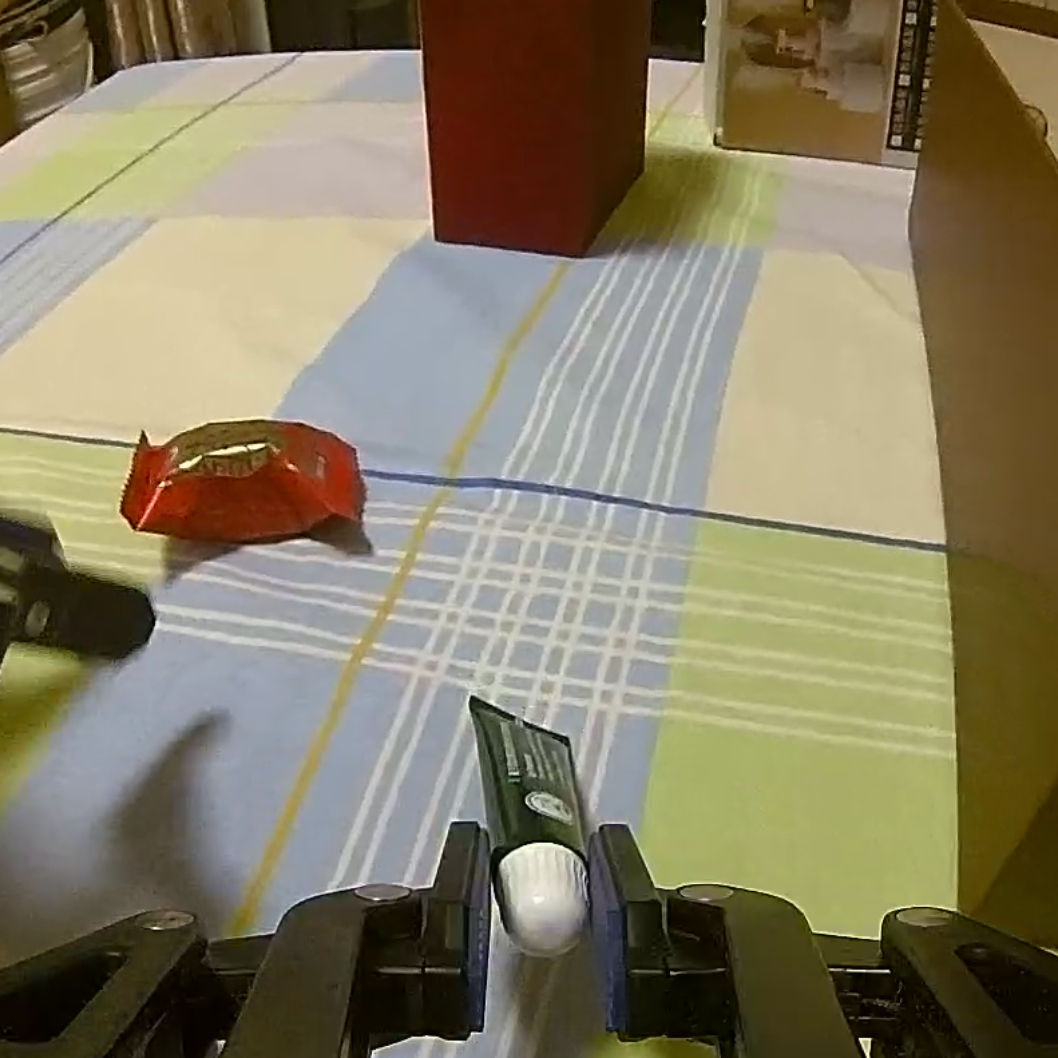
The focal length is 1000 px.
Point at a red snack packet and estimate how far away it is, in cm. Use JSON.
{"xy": [241, 482], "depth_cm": 26.3}
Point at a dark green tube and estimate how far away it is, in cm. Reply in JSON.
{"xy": [529, 796], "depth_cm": 14.2}
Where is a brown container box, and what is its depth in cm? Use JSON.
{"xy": [1022, 381], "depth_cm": 19.9}
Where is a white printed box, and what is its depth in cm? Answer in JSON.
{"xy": [821, 47], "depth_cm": 42.6}
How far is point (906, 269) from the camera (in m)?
0.39
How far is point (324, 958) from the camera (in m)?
0.08
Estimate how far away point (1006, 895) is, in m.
0.17
